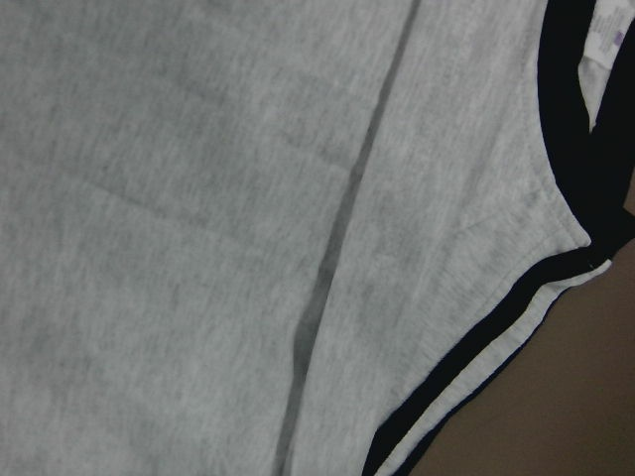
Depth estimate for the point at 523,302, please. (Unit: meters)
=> 0.202 m
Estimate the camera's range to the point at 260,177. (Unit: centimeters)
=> 16.5 cm
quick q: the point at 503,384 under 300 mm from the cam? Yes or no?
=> yes
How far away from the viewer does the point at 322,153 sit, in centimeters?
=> 17.0 cm
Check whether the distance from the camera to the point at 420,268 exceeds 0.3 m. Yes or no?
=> no
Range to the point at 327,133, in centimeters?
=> 16.9 cm
